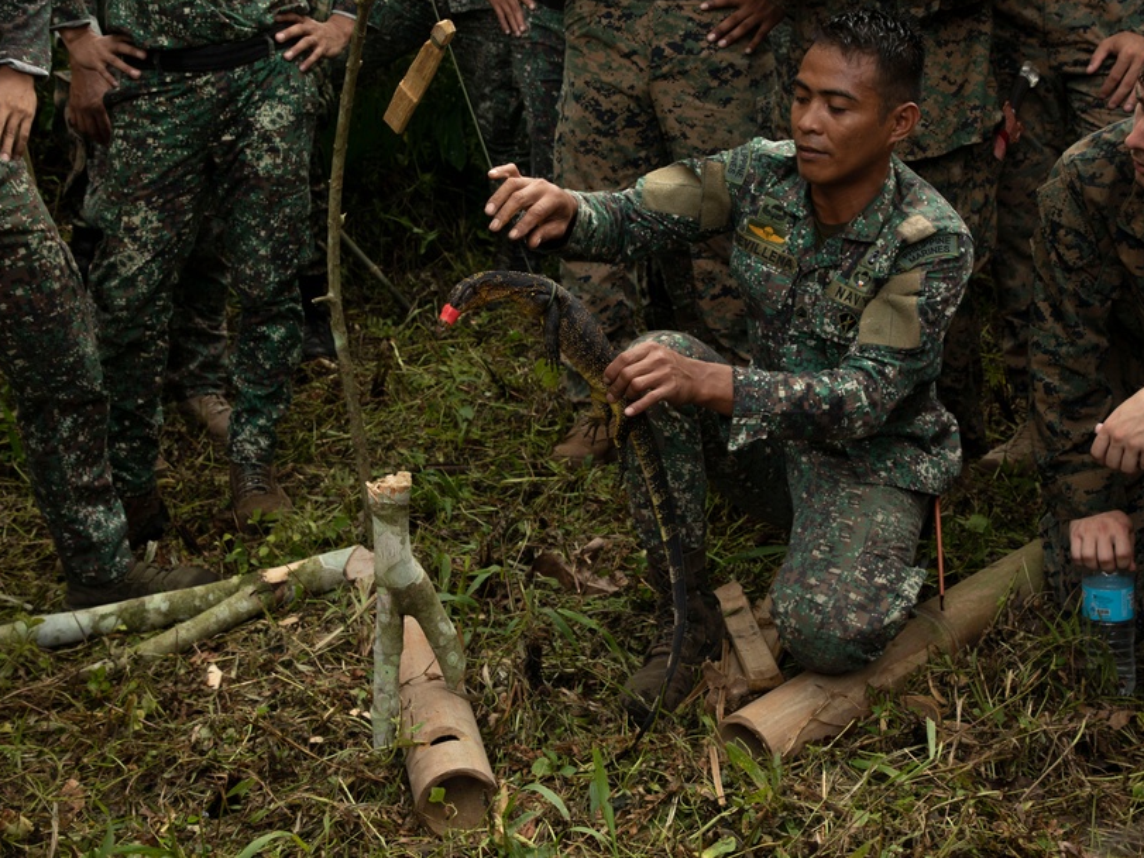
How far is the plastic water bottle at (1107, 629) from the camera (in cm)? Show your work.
Edges: (1117, 572), (1119, 694)
Physical span ≈ 28.8 cm
Span in pixels = sqrt((1119 - 1117)^2 + (694 - 572)^2) = 122 px
Focal length ≈ 1490 px
Distance from the camera = focal length * physical span / span in pixels = 1490 * 28.8 / 122 = 351.7 cm
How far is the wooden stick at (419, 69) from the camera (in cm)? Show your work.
Edges: (449, 19), (390, 127)
Physical span ≈ 26.8 cm
Span in pixels = sqrt((449 - 390)^2 + (127 - 19)^2) = 123 px
Distance from the camera = focal length * physical span / span in pixels = 1490 * 26.8 / 123 = 324.7 cm
